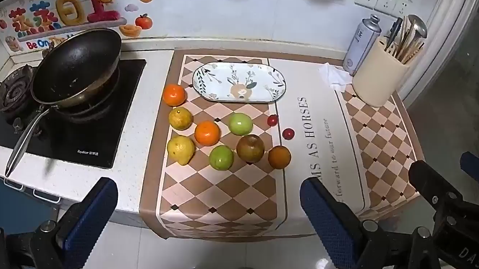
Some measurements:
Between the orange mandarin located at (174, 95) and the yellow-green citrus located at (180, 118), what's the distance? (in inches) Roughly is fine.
3

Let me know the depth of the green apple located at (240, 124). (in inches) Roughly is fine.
21

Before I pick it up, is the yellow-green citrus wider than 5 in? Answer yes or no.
no

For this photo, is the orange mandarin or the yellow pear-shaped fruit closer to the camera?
yellow pear-shaped fruit

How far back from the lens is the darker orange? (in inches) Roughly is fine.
19

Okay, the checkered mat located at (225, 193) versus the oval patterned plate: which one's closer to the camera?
checkered mat

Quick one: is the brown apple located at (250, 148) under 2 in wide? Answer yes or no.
no

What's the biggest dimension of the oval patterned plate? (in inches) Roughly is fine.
11

